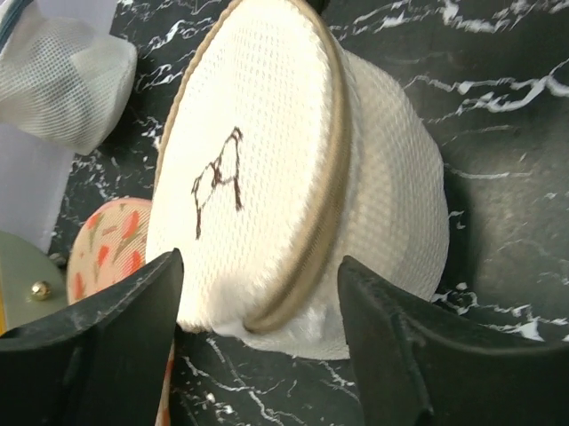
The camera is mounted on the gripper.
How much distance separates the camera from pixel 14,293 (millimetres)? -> 405
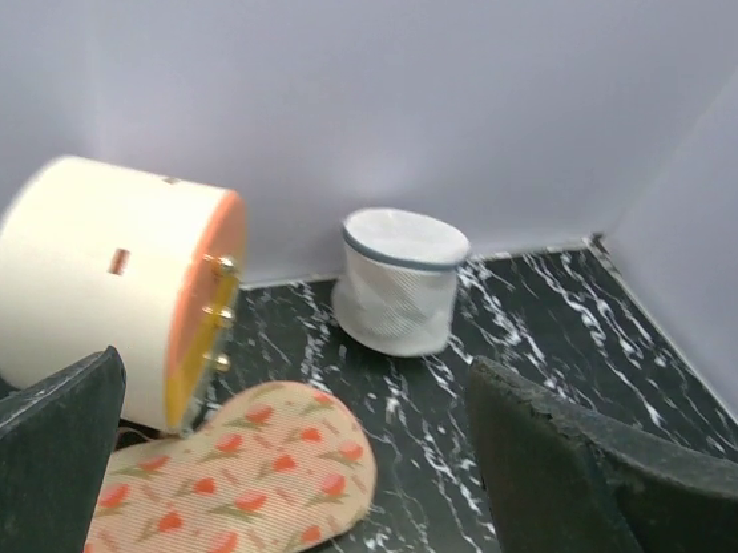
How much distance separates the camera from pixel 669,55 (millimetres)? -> 785
